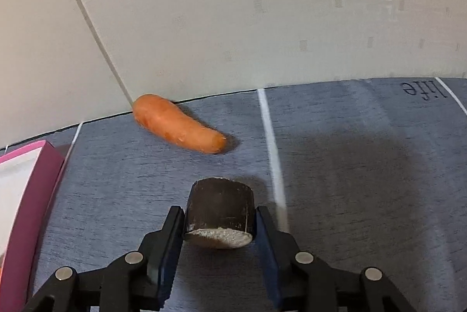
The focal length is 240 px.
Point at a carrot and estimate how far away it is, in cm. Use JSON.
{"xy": [155, 113], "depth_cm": 18.0}
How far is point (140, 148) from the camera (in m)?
0.19
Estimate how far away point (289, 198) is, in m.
0.13
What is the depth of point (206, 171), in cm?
16.1
